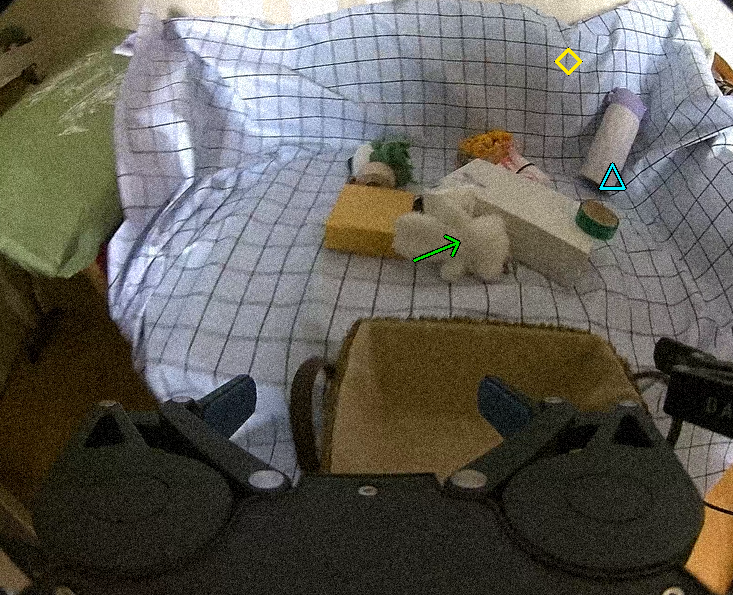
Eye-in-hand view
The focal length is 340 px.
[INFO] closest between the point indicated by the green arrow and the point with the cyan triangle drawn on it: The point indicated by the green arrow.
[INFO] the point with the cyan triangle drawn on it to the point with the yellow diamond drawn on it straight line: 20cm.
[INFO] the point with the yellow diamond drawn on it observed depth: 37cm.
